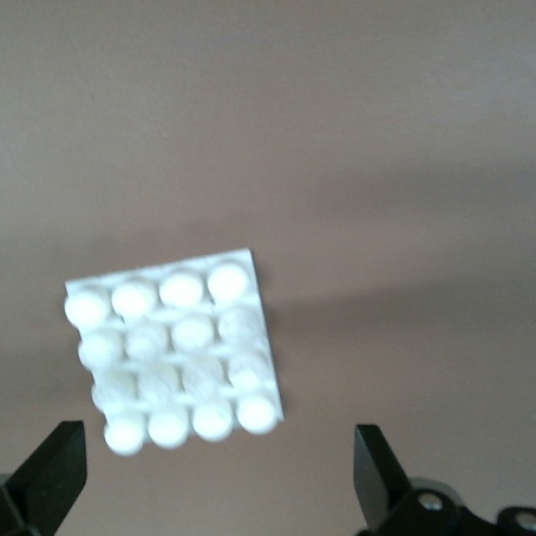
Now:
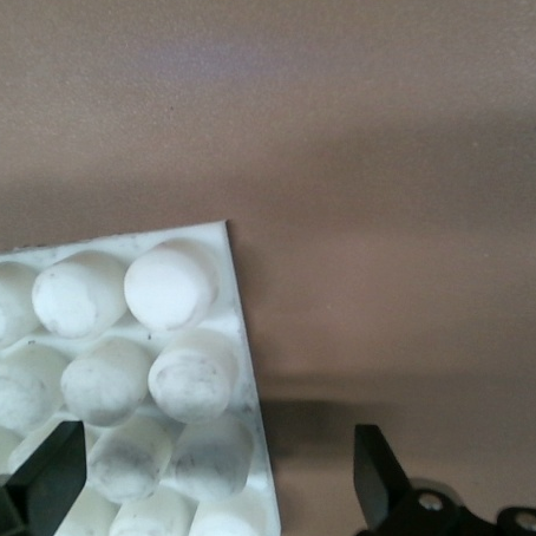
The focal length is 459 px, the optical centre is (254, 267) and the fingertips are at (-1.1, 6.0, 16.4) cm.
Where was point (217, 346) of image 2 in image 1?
[250, 310]
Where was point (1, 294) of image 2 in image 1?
[143, 291]
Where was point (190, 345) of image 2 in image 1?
[239, 310]
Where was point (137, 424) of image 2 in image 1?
[211, 354]
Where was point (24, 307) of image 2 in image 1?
[152, 298]
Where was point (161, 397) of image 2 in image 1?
[226, 336]
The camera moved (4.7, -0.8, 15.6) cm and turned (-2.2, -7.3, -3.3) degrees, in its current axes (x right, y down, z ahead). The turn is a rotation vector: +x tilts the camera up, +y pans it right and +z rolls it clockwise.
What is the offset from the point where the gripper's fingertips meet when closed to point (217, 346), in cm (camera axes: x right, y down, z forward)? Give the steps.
Same point in image 1: (250, 310)
Lens distortion: small
With the camera's turn undone = (250, 310) rotated by (2.2, 7.3, 3.3) degrees = (307, 294)
Disparity in x = 307 - 217 = 90 px
Pixels from centre = 307 - 254 = 53 px
Depth = (focal length × move right - pixels from centre × move ahead) / disparity = (459 × 4.7 - 53 × 15.6) / 90 = (2157.3 - 826.8) / 90 = 1330.5 / 90 = 14.8 cm
Right of the camera = (x - centre x) × depth / focal length = (217 - 254) × 14.8 / 459 = -1.2 cm
Down from the camera = (y - centre y) × depth / focal length = (346 - 267) × 14.8 / 459 = 2.5 cm
From the fingertips = (right, down, depth) - fingertips = (-1.2, 2.5, 14.8) - (-1.1, 6.0, 16.4) = (-0.1, -3.5, -1.6) cm
If I closed now, would that point be between the fingertips? no
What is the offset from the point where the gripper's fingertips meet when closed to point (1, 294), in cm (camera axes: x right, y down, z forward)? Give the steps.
Same point in image 1: (143, 291)
Lens distortion: small
With the camera's turn undone = (143, 291) rotated by (2.2, 7.3, 3.3) degrees = (203, 268)
Disparity in x = 203 - 1 = 202 px
Pixels from centre = 203 - 254 = -51 px
Depth = (focal length × move right - pixels from centre × move ahead) / disparity = (459 × 4.7 - (-51) × 15.6) / 202 = (2157.3 - (-795.6)) / 202 = 2952.9 / 202 = 14.6 cm
Right of the camera = (x - centre x) × depth / focal length = (1 - 254) × 14.6 / 459 = -8.0 cm
Down from the camera = (y - centre y) × depth / focal length = (294 - 267) × 14.6 / 459 = 0.9 cm
From the fingertips = (right, down, depth) - fingertips = (-8.0, 0.9, 14.6) - (-1.1, 6.0, 16.4) = (-6.9, -5.1, -1.8) cm
If I closed now, would that point be between the fingertips? no
